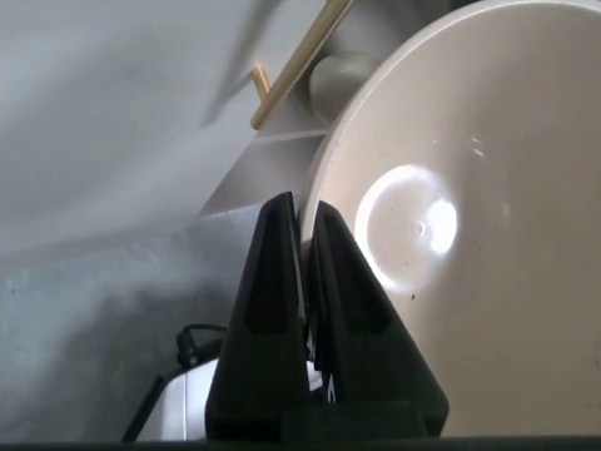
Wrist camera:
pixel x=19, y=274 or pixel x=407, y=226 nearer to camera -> Looking at pixel x=19, y=274 and pixel x=407, y=226, what sits nearer the lens is pixel x=407, y=226.
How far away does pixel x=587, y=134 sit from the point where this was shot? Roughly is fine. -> From the viewpoint of this photo, pixel x=587, y=134 is 16 cm away.
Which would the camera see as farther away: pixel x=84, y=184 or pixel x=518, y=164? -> Comparing pixel x=84, y=184 with pixel x=518, y=164, the object at greater depth is pixel x=84, y=184.
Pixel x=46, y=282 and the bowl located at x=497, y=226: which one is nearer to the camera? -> Of pixel x=46, y=282 and the bowl located at x=497, y=226, nearest the camera position is the bowl located at x=497, y=226.
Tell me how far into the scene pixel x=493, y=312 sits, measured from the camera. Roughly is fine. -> Pixel x=493, y=312 is at a depth of 18 cm.
